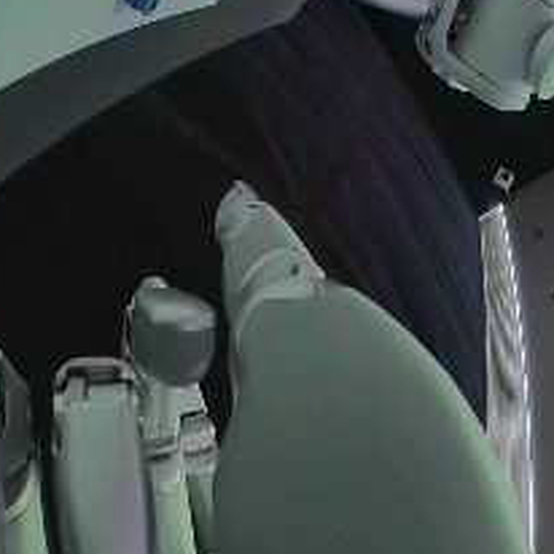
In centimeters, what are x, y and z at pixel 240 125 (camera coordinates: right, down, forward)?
(-9.9, -34.9, 101.0)

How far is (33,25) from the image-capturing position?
6.72 inches

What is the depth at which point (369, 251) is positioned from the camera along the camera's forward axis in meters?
1.368

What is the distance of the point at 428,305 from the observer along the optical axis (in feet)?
5.488

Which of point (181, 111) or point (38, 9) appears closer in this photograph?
point (38, 9)

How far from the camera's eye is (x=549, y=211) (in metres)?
2.488

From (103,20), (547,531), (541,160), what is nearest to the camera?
(103,20)

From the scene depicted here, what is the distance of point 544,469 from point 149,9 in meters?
1.994

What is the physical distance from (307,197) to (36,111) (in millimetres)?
962

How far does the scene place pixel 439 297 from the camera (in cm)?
181.5

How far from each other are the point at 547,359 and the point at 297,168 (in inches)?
67.82

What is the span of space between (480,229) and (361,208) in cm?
232.6

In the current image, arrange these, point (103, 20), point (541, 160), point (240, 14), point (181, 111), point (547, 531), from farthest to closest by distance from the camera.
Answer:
point (541, 160) > point (547, 531) > point (181, 111) > point (240, 14) > point (103, 20)

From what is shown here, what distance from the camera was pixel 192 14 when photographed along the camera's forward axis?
37.0cm

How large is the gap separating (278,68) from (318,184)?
39.4cm

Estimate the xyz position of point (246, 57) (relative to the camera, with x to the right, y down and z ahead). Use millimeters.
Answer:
(-96, -591, 1150)

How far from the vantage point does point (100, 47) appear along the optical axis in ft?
0.879

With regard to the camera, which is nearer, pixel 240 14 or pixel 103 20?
pixel 103 20

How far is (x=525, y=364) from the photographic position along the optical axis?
1.867 meters

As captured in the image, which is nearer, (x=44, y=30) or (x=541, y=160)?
(x=44, y=30)

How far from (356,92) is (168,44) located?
159.6cm

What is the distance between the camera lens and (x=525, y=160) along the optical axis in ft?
9.432

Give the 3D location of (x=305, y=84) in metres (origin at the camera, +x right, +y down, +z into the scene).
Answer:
(0.116, -0.617, 1.395)
